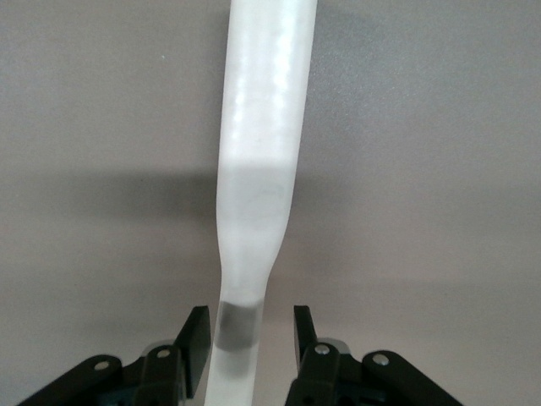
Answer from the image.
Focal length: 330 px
depth of the spot at pixel x=510, y=297 = 21.5 centimeters
depth of the spot at pixel x=121, y=22 = 18.6 centimeters
depth of the spot at pixel x=471, y=133 = 19.2 centimeters
